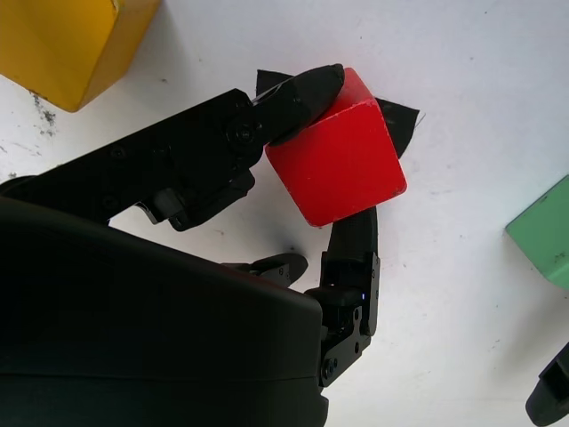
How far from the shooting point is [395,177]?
13.9cm

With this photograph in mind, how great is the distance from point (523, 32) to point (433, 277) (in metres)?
0.168

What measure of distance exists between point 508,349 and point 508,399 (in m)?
0.110

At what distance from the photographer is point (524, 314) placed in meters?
0.294

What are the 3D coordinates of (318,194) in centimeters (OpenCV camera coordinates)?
(1.1, -0.8, 14.2)

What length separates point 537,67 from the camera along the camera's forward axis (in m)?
0.171

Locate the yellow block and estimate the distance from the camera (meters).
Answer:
[67,40], 0.112 meters

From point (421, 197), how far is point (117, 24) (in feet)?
0.595

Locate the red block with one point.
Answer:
(336, 159)

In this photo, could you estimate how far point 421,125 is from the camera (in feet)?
0.621

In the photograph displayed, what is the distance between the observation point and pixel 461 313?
292mm

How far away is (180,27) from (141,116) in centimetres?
5.0

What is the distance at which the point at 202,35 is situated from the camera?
0.159 metres

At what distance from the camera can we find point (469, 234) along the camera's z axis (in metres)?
0.239

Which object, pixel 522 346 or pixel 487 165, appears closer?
pixel 487 165

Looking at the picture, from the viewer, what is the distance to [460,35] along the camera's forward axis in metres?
0.161

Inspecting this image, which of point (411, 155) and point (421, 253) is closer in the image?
point (411, 155)

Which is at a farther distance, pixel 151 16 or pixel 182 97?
pixel 182 97

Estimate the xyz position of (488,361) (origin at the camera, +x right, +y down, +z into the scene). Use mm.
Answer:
(193, 144, 339)
